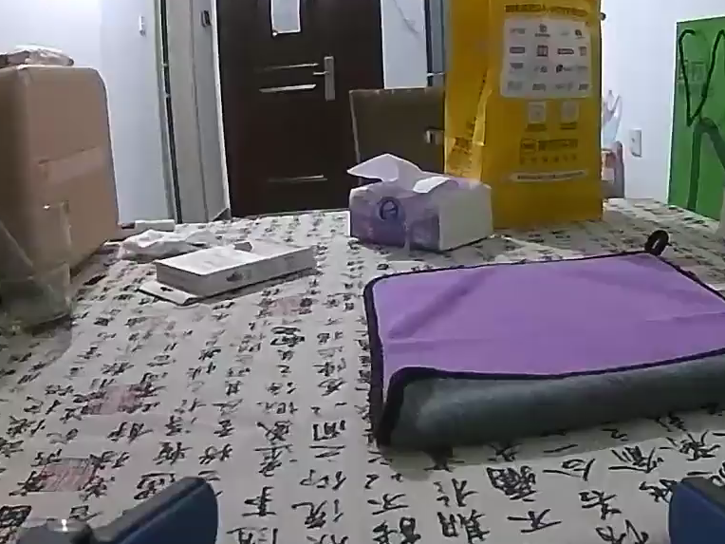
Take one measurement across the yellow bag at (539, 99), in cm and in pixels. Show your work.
Actual span ≈ 19.2 cm
Endpoints: (445, 101), (600, 99)
Apparent span = √((600 - 445)² + (101 - 99)²) = 155 px
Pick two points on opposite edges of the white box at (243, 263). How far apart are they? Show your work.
Actual span ≈ 15.0 cm
Endpoints: (161, 285), (310, 247)
Apparent span = √((310 - 161)² + (285 - 247)²) = 154 px
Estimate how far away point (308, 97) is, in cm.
472.7
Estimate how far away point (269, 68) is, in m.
4.666
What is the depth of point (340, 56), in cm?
467.5
